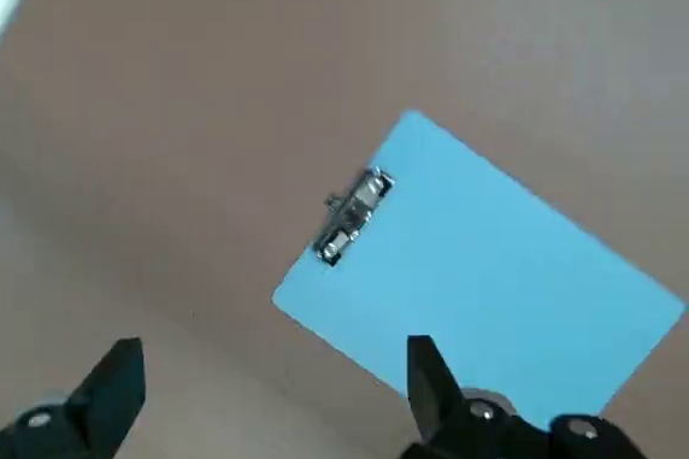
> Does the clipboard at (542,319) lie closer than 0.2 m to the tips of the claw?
no
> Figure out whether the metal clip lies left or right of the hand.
right
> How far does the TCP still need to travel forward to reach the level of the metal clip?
around 0.258 m
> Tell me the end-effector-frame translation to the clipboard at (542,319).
right 0.218 m, down 0.100 m, forward 0.246 m
